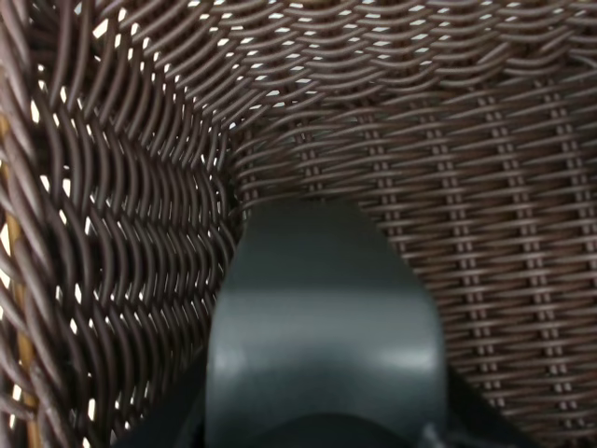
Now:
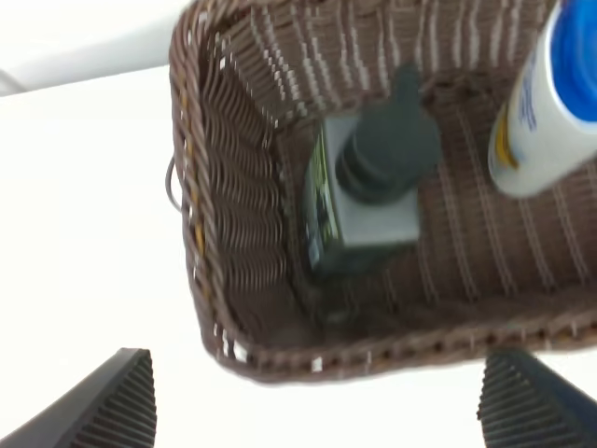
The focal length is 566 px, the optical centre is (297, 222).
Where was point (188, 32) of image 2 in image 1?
out of view
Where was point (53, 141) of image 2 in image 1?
out of view
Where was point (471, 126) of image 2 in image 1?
[571, 128]
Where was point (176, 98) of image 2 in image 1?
out of view
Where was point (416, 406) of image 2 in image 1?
out of view
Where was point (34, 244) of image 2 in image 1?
out of view
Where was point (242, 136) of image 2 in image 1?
[165, 161]
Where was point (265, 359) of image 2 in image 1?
out of view
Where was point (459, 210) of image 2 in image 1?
[550, 279]
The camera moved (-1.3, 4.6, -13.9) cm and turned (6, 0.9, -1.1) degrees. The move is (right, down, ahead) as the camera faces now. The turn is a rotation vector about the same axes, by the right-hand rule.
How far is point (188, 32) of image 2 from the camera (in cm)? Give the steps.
Match in image 1: out of view, so can't triangulate
Depth ≈ 26.9 cm
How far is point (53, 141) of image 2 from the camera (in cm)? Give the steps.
Match in image 1: out of view, so can't triangulate
Depth ≈ 36.4 cm
